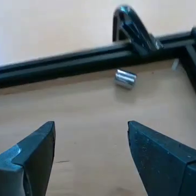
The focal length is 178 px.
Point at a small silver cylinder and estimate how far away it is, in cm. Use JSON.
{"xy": [126, 77], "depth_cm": 18.8}
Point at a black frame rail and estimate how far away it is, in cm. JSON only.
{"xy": [62, 56], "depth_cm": 20.8}
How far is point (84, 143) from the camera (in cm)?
17.4
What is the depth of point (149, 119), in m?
0.175
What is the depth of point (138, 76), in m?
0.201
